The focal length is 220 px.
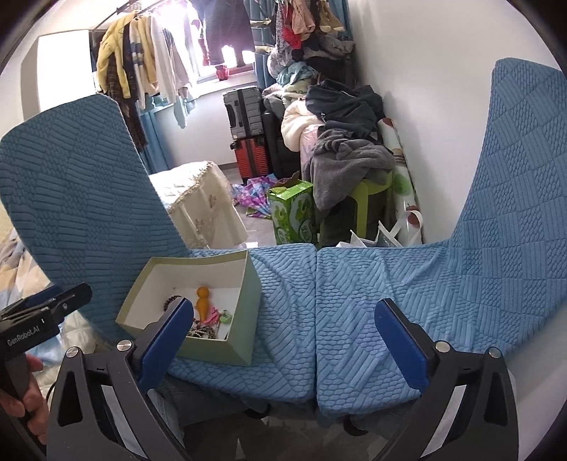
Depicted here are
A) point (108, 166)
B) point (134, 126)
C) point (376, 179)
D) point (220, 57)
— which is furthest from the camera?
point (134, 126)

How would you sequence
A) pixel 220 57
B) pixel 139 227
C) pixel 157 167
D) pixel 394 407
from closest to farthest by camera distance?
pixel 394 407
pixel 139 227
pixel 220 57
pixel 157 167

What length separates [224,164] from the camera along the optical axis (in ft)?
7.69

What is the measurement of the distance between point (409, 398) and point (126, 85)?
1.84m

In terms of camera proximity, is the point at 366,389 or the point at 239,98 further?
the point at 239,98

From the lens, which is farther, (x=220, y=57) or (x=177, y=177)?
(x=220, y=57)

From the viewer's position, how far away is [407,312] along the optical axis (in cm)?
35.0

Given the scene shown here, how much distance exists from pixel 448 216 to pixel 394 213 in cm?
28.1

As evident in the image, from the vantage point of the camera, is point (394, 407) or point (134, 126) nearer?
point (394, 407)

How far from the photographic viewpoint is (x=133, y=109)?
1.10 meters

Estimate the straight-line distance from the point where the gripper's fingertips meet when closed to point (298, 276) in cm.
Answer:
34.0

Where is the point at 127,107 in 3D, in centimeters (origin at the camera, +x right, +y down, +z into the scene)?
(-107.4, -89.8, 102.6)

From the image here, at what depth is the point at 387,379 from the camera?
0.26 meters

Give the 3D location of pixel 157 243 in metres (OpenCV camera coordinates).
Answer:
(-0.302, 0.015, 0.470)

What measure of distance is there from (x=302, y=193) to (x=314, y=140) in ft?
1.01

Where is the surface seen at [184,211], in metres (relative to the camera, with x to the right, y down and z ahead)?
(-0.307, -0.079, 0.639)

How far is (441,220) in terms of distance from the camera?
1.969 ft

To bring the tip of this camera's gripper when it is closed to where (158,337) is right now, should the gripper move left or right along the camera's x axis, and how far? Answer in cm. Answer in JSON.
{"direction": "left", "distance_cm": 4.9}

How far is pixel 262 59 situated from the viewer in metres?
1.44

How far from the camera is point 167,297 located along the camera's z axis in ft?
1.50

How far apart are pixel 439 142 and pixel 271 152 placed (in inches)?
47.47

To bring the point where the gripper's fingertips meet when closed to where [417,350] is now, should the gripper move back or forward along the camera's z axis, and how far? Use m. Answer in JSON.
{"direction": "back", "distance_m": 0.068}

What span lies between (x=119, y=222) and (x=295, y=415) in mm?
730

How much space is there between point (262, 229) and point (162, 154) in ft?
5.71

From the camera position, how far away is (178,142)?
214.2 cm

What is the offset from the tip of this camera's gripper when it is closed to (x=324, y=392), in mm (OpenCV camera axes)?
(65, 199, 135)

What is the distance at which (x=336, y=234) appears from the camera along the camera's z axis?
105.2cm
